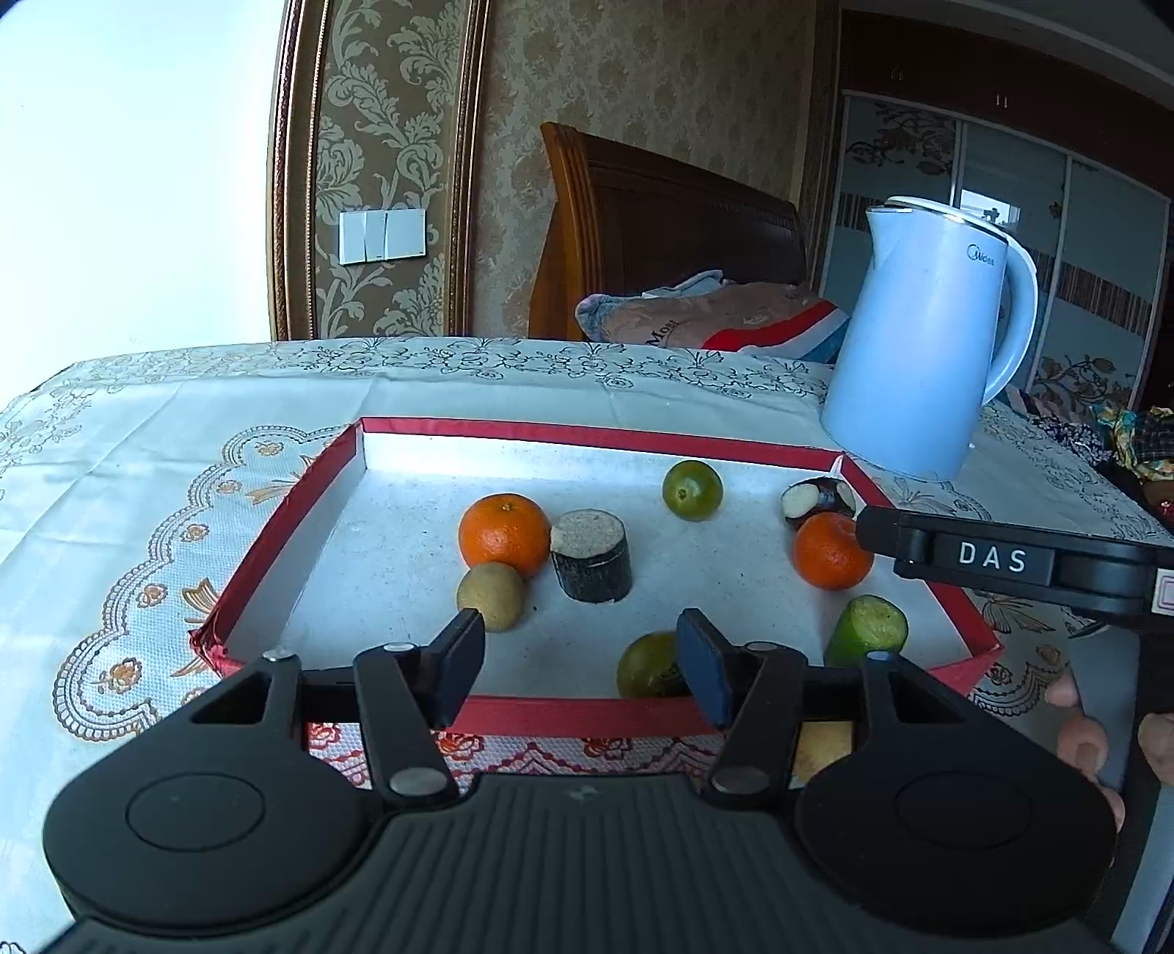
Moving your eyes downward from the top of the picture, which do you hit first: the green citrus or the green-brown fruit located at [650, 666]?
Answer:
the green citrus
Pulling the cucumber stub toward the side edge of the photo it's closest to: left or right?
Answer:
right
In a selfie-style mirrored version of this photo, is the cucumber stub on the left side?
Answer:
yes
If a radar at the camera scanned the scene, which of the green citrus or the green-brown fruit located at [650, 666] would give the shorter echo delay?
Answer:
the green-brown fruit
